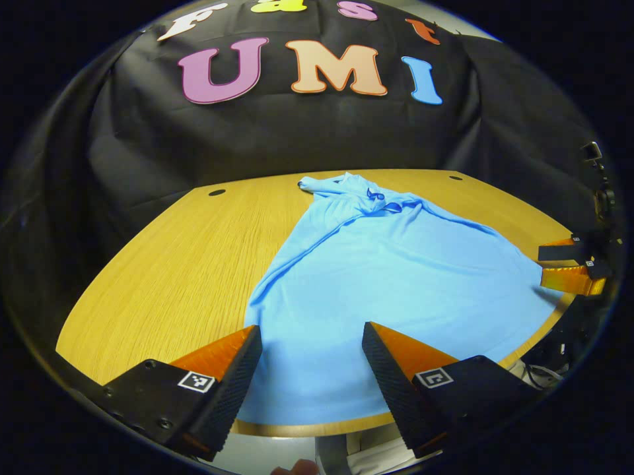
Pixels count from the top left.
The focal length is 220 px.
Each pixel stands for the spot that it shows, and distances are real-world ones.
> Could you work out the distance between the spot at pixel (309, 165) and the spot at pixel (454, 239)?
54.3 centimeters.
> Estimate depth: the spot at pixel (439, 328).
14.8 centimeters.
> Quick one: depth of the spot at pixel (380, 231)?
29.6 centimeters.
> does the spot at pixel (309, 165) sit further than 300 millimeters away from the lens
Yes.
